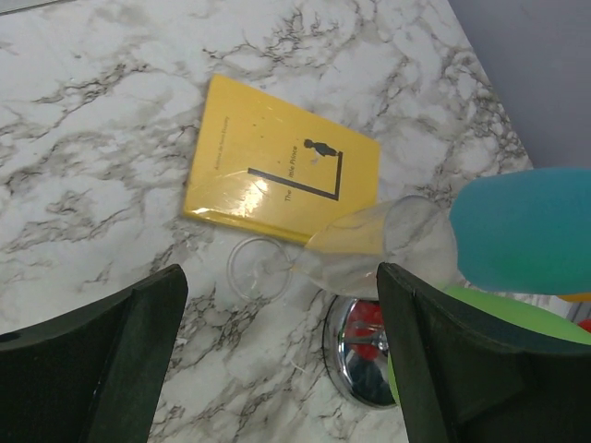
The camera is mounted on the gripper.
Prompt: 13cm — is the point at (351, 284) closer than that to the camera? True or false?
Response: False.

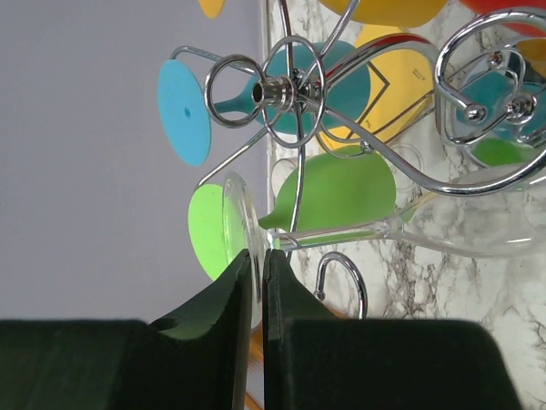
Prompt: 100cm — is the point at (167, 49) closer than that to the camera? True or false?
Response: True.

